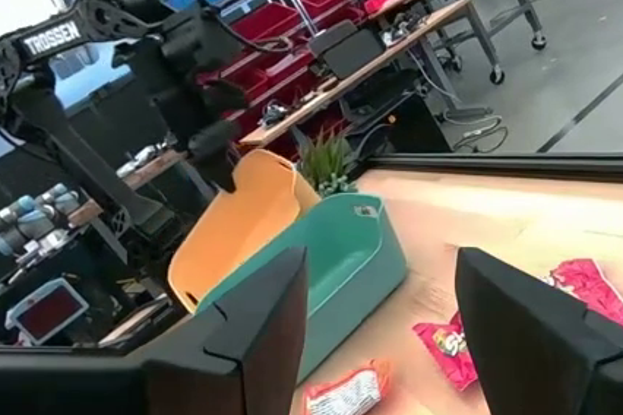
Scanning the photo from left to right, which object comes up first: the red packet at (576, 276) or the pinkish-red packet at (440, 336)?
the pinkish-red packet
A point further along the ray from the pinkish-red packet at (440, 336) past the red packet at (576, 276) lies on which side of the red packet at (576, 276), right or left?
right
